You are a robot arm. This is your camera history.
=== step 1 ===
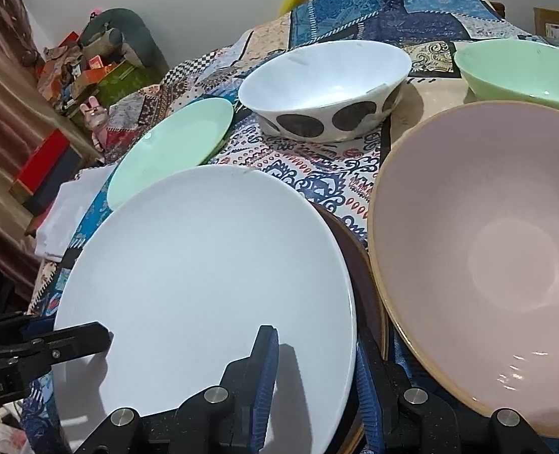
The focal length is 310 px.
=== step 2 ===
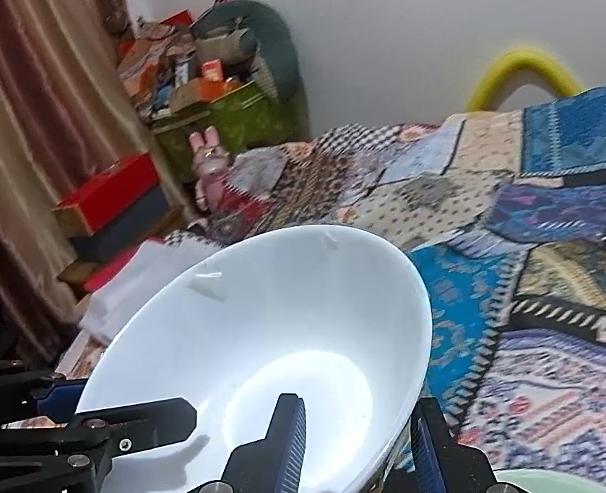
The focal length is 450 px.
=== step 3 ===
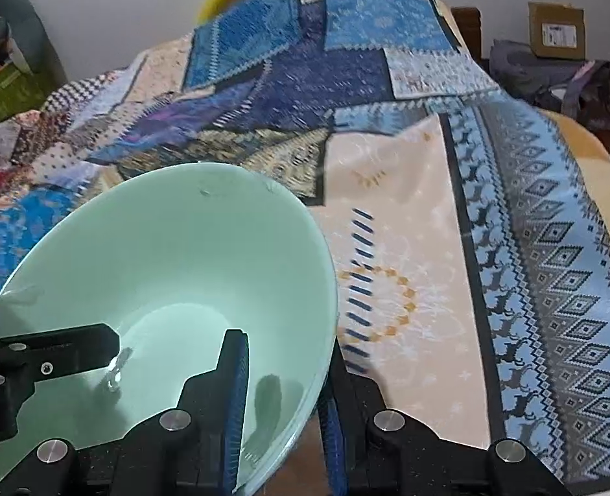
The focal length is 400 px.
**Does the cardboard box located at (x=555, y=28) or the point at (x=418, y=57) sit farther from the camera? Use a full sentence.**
Of the cardboard box located at (x=555, y=28) and the point at (x=418, y=57), the more remote from the camera is the cardboard box located at (x=555, y=28).

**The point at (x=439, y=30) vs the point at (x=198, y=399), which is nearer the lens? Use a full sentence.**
Measured from the camera, the closer of the point at (x=439, y=30) and the point at (x=198, y=399) is the point at (x=198, y=399).

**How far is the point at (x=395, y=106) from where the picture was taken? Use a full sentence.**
The camera sees the point at (x=395, y=106) at a depth of 0.402 meters.

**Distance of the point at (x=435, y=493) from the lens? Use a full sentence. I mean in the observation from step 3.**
The point at (x=435, y=493) lies at roughly 0.056 meters from the camera.

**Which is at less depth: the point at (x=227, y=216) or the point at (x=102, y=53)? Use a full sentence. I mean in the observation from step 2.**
Of the point at (x=227, y=216) and the point at (x=102, y=53), the lower depth value goes to the point at (x=227, y=216).

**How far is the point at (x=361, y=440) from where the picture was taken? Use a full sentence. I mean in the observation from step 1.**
Looking through the camera, the point at (x=361, y=440) is about 0.090 meters away.

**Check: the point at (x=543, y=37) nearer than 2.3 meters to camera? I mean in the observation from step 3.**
Yes

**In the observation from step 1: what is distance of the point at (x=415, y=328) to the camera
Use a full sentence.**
The point at (x=415, y=328) sits 0.089 meters from the camera.

